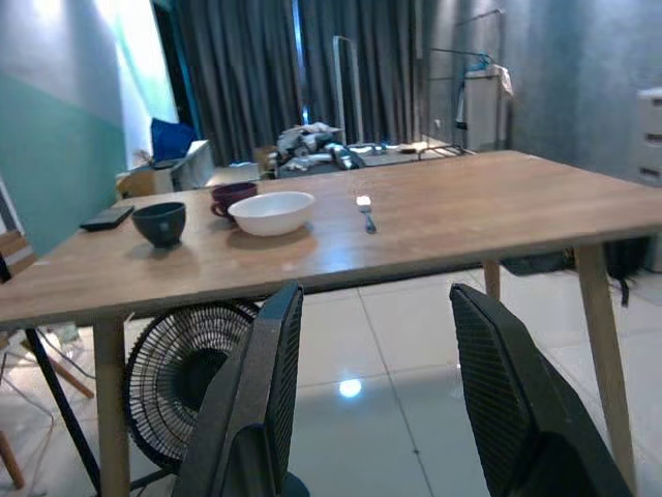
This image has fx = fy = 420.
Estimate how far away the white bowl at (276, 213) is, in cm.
75.3
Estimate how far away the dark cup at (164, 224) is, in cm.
73.3
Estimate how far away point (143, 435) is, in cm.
76.2
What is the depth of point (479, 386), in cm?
8.6
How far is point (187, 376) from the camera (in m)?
0.82
